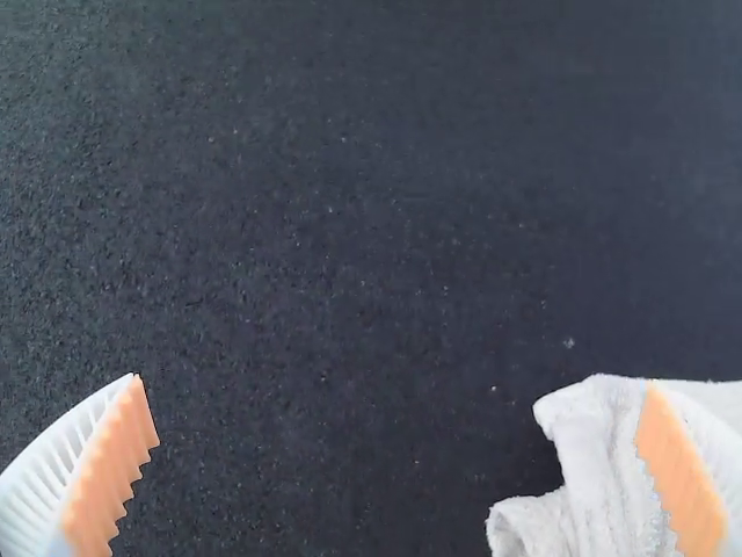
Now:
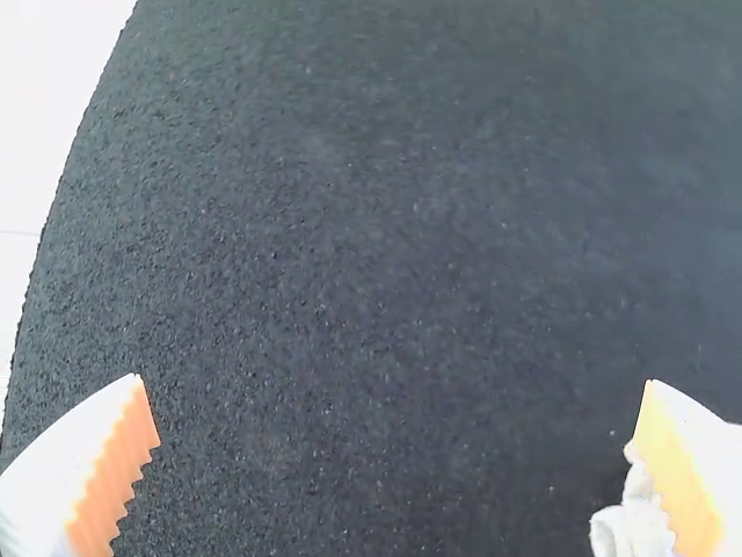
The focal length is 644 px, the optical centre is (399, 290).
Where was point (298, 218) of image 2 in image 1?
[105, 160]
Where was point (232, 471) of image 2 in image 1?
hidden
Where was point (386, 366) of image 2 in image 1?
[199, 321]
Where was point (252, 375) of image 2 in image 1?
[58, 346]
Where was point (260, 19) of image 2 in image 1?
out of view
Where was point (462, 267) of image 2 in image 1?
[288, 193]
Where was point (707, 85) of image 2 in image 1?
out of view
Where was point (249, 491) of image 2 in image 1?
hidden
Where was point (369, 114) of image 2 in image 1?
[190, 32]
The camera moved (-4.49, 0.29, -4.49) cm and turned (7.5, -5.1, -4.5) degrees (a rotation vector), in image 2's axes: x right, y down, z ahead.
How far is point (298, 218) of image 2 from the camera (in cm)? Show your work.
Same point in image 1: (105, 160)
Lens distortion: too large to triangulate
Depth: about 27.3 cm
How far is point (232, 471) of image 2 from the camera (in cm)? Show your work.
Same point in image 1: hidden, so can't triangulate
Depth: about 22.3 cm
